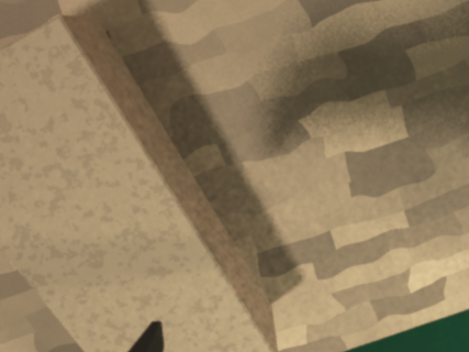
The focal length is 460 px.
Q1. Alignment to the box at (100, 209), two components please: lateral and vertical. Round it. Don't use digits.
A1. left by seven centimetres, up by one centimetre

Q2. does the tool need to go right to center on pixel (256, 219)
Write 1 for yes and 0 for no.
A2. 0

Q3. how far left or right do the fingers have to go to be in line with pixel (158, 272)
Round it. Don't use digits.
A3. left by five centimetres

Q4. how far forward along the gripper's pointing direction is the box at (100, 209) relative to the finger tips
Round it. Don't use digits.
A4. five centimetres

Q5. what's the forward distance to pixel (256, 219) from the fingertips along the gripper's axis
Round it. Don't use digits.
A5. nine centimetres

